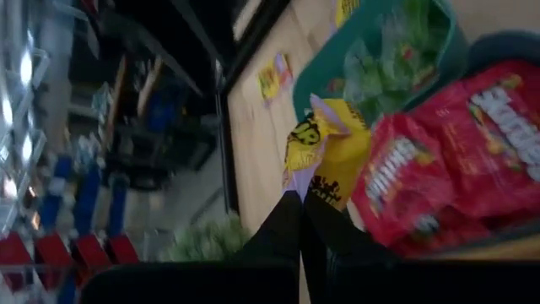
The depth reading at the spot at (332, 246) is 6.4 cm.
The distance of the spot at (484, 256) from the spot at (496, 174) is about 4.2 cm.
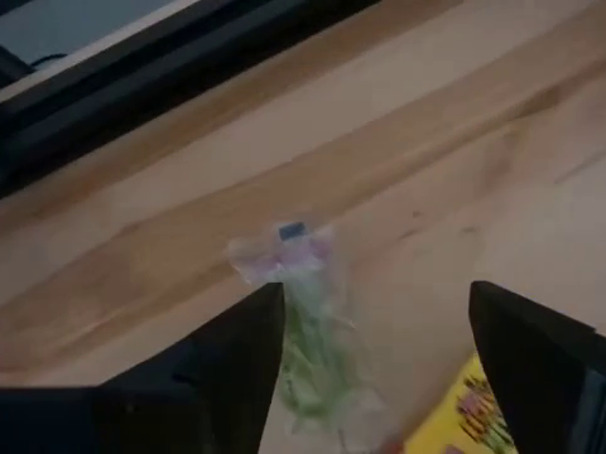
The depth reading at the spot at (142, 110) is 15.5 cm.
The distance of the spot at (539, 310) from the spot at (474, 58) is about 10.7 cm.
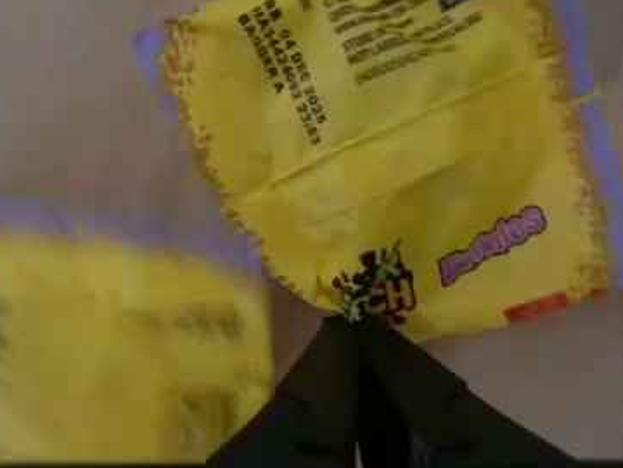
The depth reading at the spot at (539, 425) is 12.2 cm.
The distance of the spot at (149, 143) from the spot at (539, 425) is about 10.5 cm.
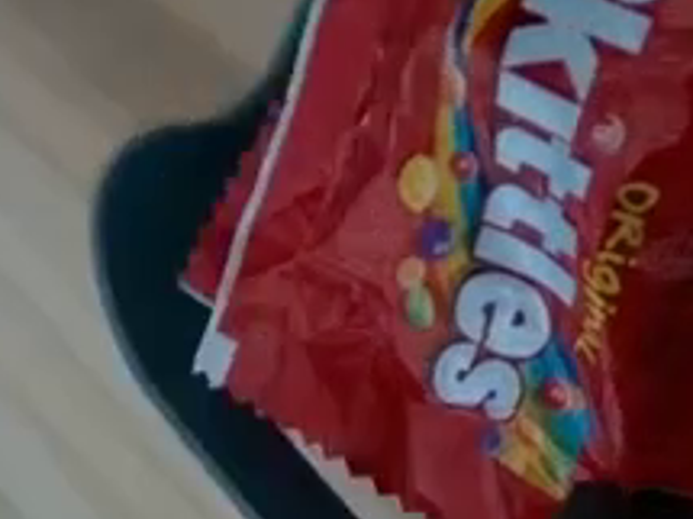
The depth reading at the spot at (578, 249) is 9.7 cm.
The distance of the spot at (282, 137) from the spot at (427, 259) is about 2.3 cm.
